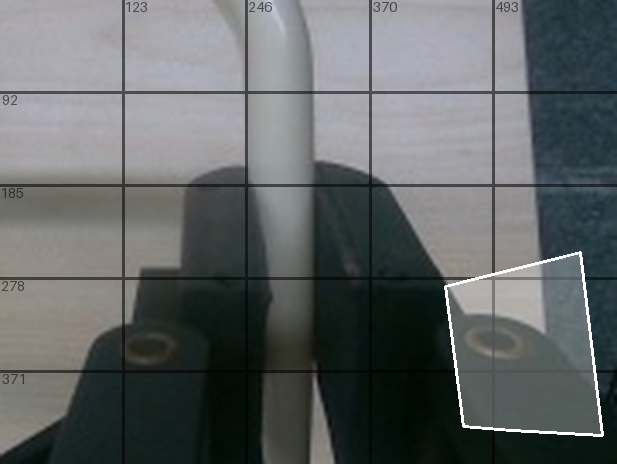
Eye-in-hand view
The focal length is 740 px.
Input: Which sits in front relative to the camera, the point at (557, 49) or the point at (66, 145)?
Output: the point at (66, 145)
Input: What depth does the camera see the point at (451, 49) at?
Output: 228 mm
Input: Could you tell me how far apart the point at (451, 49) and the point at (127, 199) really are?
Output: 108 mm
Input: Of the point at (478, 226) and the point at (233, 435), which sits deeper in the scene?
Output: the point at (478, 226)
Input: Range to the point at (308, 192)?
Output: 82 mm
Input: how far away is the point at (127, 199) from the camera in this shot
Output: 219 mm
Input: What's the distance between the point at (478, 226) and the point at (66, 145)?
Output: 126 mm
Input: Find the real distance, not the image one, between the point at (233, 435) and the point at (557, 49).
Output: 893 mm
